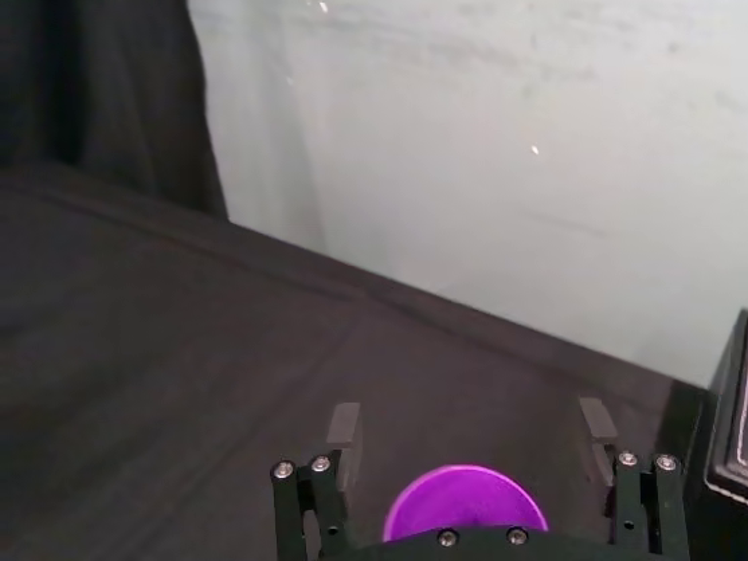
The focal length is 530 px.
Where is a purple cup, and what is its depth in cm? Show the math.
Pixel: (466, 503)
Edge pixels: (392, 505), (529, 495)
Size in pixels = √((529 - 392)² + (505 - 495)²) = 137 px
True size ≈ 5.7 cm
Distance = focal length × true size / size in pixels = 530 × 5.7 / 137 = 22.1 cm
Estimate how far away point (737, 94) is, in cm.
50.7
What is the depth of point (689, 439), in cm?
34.9
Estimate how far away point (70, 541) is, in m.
0.293
